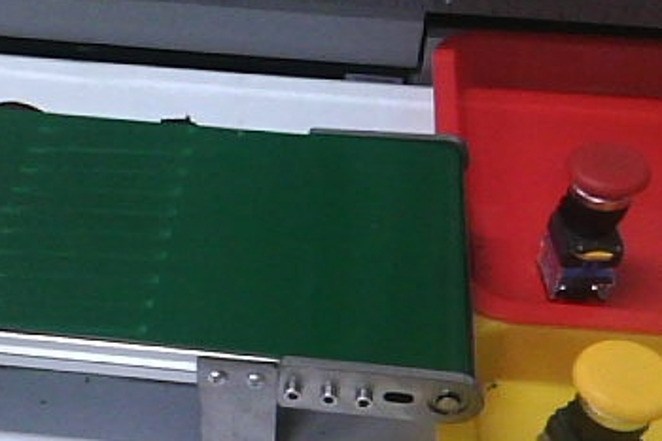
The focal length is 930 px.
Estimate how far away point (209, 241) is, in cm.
41.4
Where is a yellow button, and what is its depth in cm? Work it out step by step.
Pixel: (625, 385)
Opposite edges: (605, 341), (646, 424)
Apparent size = √((646 - 605)² + (424 - 341)²) = 93 px
Physical size ≈ 3.6 cm
Distance from the camera = focal length × physical size / apparent size = 930 × 3.6 / 93 = 36.0 cm
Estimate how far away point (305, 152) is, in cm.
45.6
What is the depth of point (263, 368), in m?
0.369
